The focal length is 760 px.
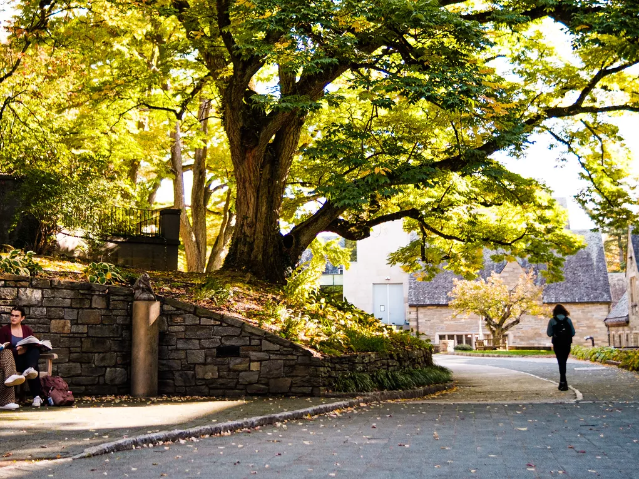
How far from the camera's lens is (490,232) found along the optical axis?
66.5ft

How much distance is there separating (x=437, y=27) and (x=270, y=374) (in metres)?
5.89

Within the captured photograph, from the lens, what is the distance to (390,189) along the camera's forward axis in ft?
43.8

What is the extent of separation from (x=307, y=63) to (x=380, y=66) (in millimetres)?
2347

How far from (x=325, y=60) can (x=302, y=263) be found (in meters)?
7.10

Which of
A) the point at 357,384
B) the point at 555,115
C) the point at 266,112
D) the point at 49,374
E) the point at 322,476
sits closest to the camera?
the point at 322,476

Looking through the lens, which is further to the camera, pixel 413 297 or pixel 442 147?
pixel 413 297

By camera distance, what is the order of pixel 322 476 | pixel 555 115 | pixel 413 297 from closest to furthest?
1. pixel 322 476
2. pixel 555 115
3. pixel 413 297

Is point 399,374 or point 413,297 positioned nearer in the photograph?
point 399,374

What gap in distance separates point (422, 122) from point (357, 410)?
7804mm

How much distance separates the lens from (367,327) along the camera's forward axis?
1580 cm

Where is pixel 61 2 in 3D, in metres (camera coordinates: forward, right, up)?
(16.06, -5.54, 5.08)

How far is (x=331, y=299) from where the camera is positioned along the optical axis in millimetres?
16995

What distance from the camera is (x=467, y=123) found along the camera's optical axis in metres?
13.9

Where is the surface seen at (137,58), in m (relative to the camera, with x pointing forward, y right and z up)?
(19.15, -4.63, 4.61)

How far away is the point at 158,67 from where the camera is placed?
17515 millimetres

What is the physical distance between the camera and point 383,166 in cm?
1352

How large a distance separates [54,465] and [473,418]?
560 cm

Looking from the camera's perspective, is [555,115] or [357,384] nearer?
[357,384]

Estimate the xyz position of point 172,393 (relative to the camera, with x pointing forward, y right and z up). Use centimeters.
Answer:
(1154, -225, -236)

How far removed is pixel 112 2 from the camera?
15.6 meters

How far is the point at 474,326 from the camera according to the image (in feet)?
152

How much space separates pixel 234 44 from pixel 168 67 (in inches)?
127
